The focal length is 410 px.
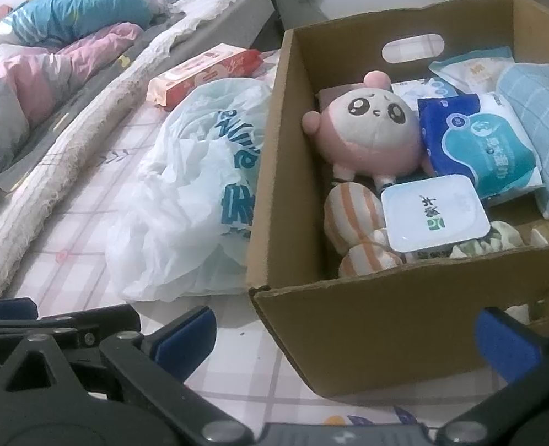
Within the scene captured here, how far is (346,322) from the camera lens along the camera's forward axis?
0.533ft

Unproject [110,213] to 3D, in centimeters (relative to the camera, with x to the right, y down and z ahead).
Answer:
(-19.7, -1.0, 46.5)

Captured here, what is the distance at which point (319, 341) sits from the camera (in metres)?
0.173

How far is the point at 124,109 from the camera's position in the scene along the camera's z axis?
732mm

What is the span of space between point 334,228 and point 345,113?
107 mm

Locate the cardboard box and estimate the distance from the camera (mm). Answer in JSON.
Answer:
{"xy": [393, 336], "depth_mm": 170}

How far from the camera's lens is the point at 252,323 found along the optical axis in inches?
12.09

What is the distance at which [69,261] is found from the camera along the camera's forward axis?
1.408ft

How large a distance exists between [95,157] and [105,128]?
0.071 m

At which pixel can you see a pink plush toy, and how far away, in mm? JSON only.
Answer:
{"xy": [371, 126], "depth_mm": 315}

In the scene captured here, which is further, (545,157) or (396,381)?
(545,157)

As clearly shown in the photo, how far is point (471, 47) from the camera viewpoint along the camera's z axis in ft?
1.214

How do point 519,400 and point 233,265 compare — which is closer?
point 519,400

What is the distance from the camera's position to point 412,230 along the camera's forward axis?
23.3 centimetres

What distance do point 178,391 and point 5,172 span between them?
0.817 metres

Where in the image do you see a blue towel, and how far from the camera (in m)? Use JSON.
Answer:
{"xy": [548, 121], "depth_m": 0.257}

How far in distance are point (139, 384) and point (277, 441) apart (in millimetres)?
31

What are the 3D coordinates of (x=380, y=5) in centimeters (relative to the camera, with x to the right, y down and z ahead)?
(46.8, -104.2, 171.4)

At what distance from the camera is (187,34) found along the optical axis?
3.240 feet
